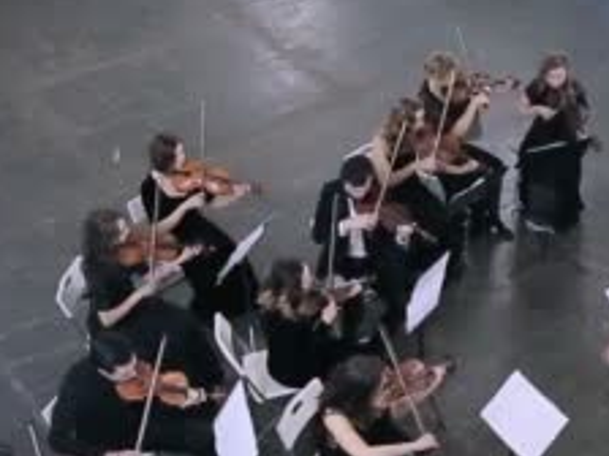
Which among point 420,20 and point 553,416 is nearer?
point 553,416

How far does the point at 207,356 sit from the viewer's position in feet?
18.0

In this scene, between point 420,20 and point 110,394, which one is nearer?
point 110,394

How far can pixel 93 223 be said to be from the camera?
208 inches

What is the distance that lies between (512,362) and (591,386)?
43cm

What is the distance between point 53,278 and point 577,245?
2979 mm

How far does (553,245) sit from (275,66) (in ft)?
9.17

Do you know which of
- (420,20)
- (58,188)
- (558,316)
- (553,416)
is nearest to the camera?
(553,416)

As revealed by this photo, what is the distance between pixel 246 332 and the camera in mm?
6354

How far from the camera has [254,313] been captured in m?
6.43

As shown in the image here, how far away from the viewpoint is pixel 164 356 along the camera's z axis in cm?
526

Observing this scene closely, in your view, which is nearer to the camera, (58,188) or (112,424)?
(112,424)

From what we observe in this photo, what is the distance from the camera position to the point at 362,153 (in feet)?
20.4

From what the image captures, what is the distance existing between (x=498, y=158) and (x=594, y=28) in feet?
8.54

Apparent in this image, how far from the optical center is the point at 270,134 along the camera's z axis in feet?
26.1

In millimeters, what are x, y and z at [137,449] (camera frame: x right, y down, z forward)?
(-683, 922, 5030)

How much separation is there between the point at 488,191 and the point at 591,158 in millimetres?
1284

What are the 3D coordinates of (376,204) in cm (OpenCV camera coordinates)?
(37, -12, 601)

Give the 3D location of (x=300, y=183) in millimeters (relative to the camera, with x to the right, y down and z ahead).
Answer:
(-16, -277, 7422)

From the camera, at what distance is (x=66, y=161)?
783 centimetres

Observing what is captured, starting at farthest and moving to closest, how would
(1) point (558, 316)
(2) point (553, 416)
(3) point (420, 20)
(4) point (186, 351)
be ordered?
(3) point (420, 20), (1) point (558, 316), (4) point (186, 351), (2) point (553, 416)

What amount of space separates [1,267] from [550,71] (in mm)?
3262

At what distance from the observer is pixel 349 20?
30.3 ft
